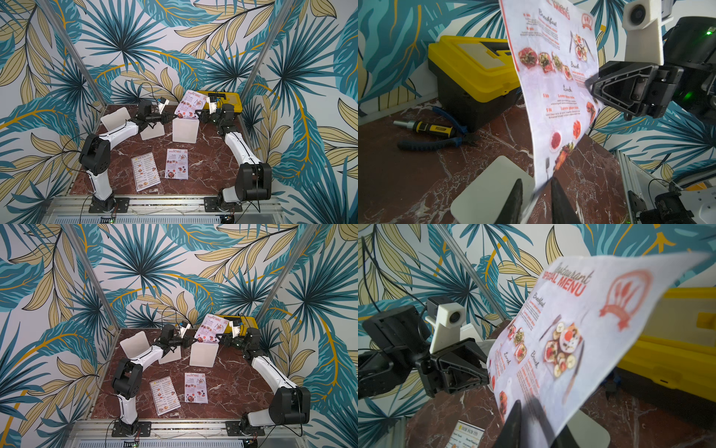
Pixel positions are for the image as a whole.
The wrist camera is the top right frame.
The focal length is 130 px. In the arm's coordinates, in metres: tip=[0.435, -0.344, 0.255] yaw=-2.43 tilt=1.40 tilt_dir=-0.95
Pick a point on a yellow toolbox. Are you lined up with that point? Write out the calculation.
Yellow toolbox: pixel (474, 64)
Going straight down, the gripper lands at: (536, 182)
Error right in the image ≈ -0.121 m
Error up in the image ≈ 0.215 m
Image right, in the arm's axes = (cos(yaw), sin(yaw)) = (cos(-2.43), sin(-2.43)) = (-0.757, -0.653)
Image up, in the arm's axes = (-sin(yaw), cos(yaw)) = (0.653, -0.757)
Move = error right * image right + error up * image up = -0.121 * (-0.757, -0.653) + 0.215 * (0.653, -0.757) = (0.232, -0.084) m
Goal = tip + move = (0.435, -0.344) + (0.232, -0.084) = (0.667, -0.428) m
Distance to move = sqrt(0.232^2 + (-0.084)^2) = 0.247 m
Lined up (within 0.02 m)? 0.247 >= 0.02, so no
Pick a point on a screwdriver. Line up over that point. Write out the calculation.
Screwdriver: pixel (425, 126)
Going straight down, the gripper lands at: (536, 182)
Error right in the image ≈ -0.181 m
Error up in the image ≈ 0.162 m
Image right, in the arm's axes = (cos(yaw), sin(yaw)) = (cos(-2.43), sin(-2.43)) = (-0.757, -0.653)
Image up, in the arm's axes = (-sin(yaw), cos(yaw)) = (0.653, -0.757)
Move = error right * image right + error up * image up = -0.181 * (-0.757, -0.653) + 0.162 * (0.653, -0.757) = (0.243, -0.004) m
Goal = tip + move = (0.435, -0.344) + (0.243, -0.004) = (0.678, -0.348) m
Distance to move = sqrt(0.243^2 + (-0.004)^2) = 0.243 m
Lined up to begin with (within 0.02 m)? 0.243 >= 0.02, so no
